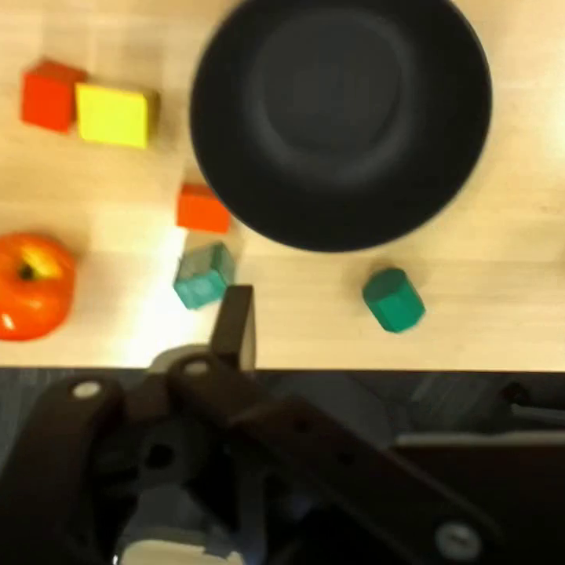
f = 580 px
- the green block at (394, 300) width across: 0.039 m.
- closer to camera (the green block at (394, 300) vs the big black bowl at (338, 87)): The big black bowl.
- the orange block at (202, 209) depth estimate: 0.402 m.
